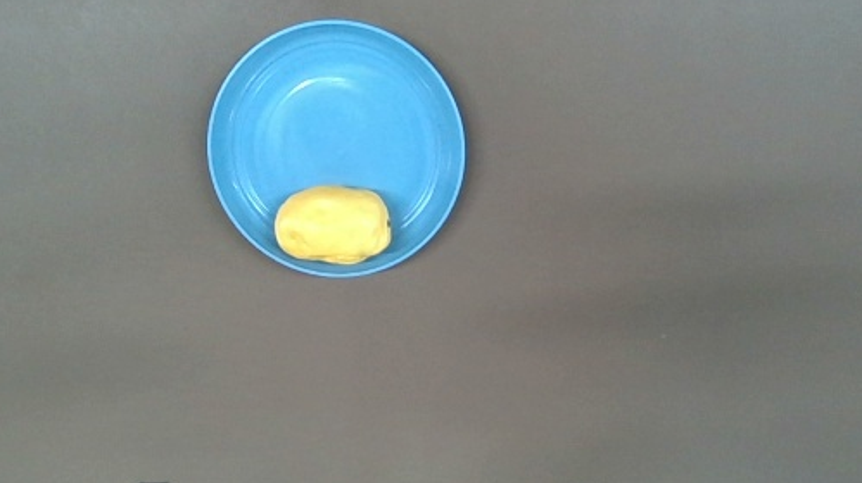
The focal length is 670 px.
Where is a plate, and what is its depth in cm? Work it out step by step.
Location: (337, 100)
Edges: (296, 27), (377, 271)
Size in pixels = √((377 − 296)² + (271 − 27)²) = 257 px
True size ≈ 19.8 cm
Distance from the camera = focal length × true size ÷ size in pixels = 670 × 19.8 ÷ 257 = 51.6 cm
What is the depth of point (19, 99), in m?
0.525
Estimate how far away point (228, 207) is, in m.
0.523
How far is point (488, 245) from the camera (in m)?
0.559
